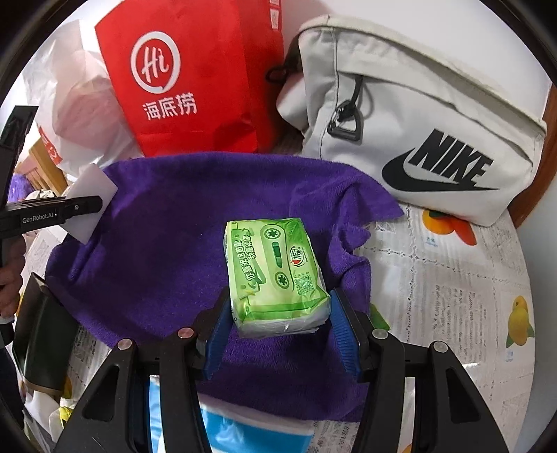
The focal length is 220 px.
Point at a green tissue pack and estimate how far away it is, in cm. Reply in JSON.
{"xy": [277, 288], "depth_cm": 10.9}
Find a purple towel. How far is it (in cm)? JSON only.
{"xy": [151, 265], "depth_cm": 17.9}
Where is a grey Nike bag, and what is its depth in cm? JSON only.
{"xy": [376, 101], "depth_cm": 14.6}
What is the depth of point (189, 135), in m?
0.23
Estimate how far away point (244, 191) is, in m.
0.22
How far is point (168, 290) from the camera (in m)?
0.16
